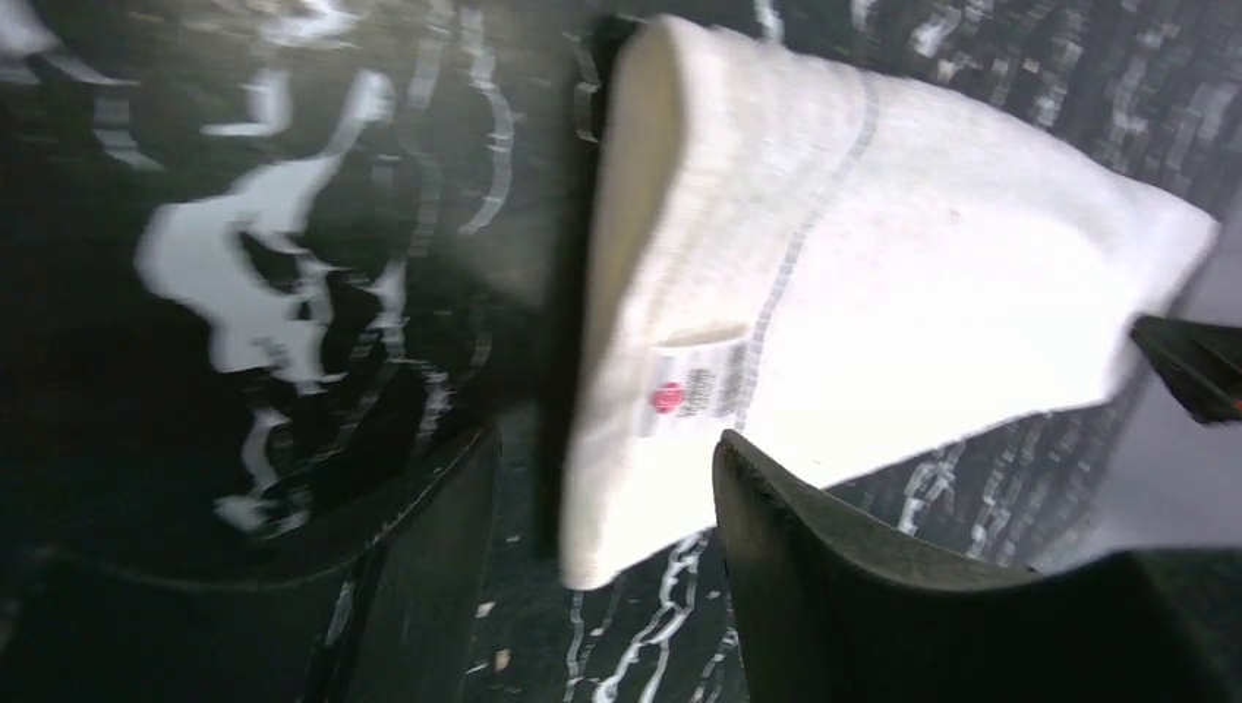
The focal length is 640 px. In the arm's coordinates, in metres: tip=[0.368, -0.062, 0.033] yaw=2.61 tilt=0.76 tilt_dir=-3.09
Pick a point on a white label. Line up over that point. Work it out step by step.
White label: at (692, 396)
Where the gripper would land: (580, 421)
Gap right in the picture ≈ 0.033 m
Gap up in the picture ≈ -0.004 m
Picture right, in the arm's axes = (cos(yaw), sin(yaw)) = (cos(2.61), sin(2.61)) = (-0.862, 0.507)
Picture up, in the arm's axes = (-sin(yaw), cos(yaw)) = (-0.507, -0.862)
Move = gap right × picture right + gap up × picture up = 0.033 × (-0.862, 0.507) + (-0.004) × (-0.507, -0.862) = (-0.026, 0.020) m
New position = tip + move = (0.368, -0.062) + (-0.026, 0.020) = (0.342, -0.042) m
Length of the move = √((-0.026)² + 0.020²) = 0.033 m
Already lined up (within 0.02 m)? 0.033 ≥ 0.02, so no
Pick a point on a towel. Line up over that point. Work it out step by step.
Towel: at (878, 270)
Where the gripper would land: (580, 421)
Gap right in the picture ≈ 0.123 m
Gap up in the picture ≈ 0.012 m
Picture right, in the arm's axes = (cos(yaw), sin(yaw)) = (cos(2.61), sin(2.61)) = (-0.862, 0.507)
Picture up, in the arm's axes = (-sin(yaw), cos(yaw)) = (-0.507, -0.862)
Move = gap right × picture right + gap up × picture up = 0.123 × (-0.862, 0.507) + 0.012 × (-0.507, -0.862) = (-0.112, 0.052) m
New position = tip + move = (0.368, -0.062) + (-0.112, 0.052) = (0.256, -0.010) m
Length of the move = √((-0.112)² + 0.052²) = 0.123 m
Already lined up (within 0.02 m)? 0.123 ≥ 0.02, so no
